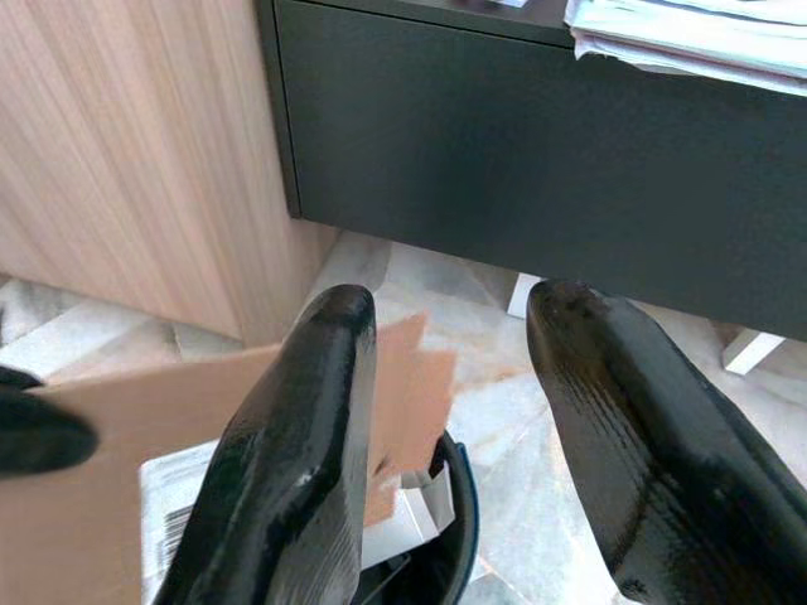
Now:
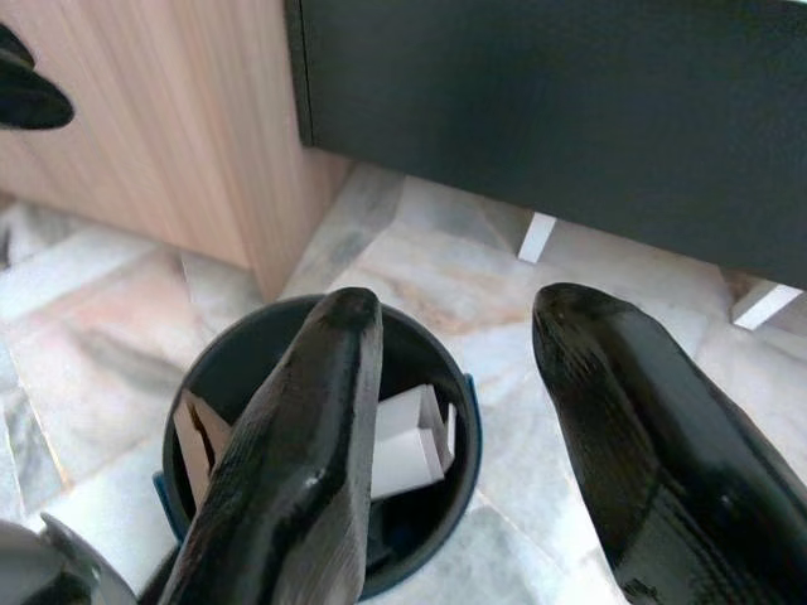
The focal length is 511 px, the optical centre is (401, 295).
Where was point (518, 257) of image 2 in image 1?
[508, 313]
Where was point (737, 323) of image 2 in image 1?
[728, 368]
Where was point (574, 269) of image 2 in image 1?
hidden
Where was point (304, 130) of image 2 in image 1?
[291, 202]
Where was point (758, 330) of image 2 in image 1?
[750, 375]
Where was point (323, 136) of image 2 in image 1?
[310, 208]
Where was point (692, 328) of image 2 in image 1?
hidden
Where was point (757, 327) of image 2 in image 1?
[748, 371]
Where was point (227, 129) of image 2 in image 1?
[217, 210]
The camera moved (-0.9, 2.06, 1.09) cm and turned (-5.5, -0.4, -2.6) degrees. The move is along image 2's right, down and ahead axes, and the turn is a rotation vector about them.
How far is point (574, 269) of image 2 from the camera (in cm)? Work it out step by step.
Match in image 1: hidden, so can't triangulate
Estimated depth: about 93.5 cm
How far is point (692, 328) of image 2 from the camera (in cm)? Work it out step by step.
Match in image 1: hidden, so can't triangulate
Estimated depth: about 88.1 cm
